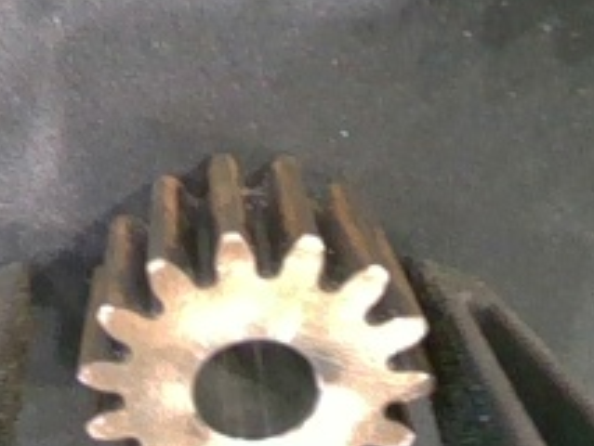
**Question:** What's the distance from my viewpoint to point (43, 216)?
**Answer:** 12.0 cm

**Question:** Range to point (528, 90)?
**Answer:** 12.2 cm

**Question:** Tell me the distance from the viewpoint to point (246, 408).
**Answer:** 11.0 cm

